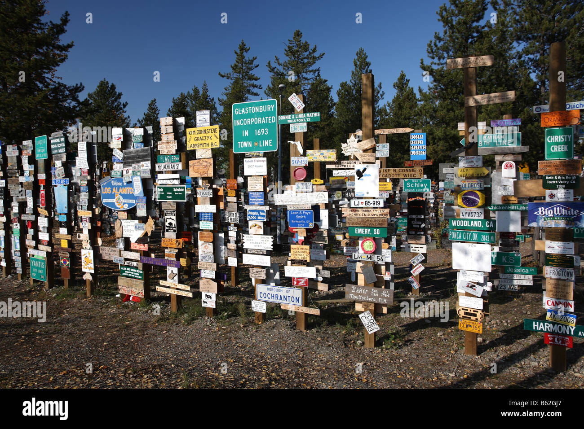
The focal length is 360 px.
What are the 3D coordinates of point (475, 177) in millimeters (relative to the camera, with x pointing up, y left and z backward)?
(565, -2841, -5520)

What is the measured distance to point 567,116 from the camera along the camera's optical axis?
4.90 metres

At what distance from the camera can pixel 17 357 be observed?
6.07 metres

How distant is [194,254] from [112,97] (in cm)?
2894

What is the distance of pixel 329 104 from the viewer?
128ft

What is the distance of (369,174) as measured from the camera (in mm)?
6051

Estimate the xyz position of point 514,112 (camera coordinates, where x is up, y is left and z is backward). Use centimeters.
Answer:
(553, -1204, -1933)

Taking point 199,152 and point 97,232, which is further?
point 97,232

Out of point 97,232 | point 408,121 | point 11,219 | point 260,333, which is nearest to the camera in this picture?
point 260,333

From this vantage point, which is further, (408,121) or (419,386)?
(408,121)

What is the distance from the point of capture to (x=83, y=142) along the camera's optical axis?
8.84 m

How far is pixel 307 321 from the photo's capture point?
6.89 meters

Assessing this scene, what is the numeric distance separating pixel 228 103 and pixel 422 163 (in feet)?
109

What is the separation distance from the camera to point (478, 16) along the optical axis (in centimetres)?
2108

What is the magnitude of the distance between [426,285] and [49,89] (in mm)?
19336

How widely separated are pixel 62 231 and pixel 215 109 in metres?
41.3

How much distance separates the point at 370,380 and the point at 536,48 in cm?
2303

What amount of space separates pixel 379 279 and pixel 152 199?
5.46 m

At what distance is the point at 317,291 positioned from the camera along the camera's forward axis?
30.9 feet

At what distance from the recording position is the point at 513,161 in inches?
320

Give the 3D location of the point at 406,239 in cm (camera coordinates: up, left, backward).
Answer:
(-77, -346, -1078)
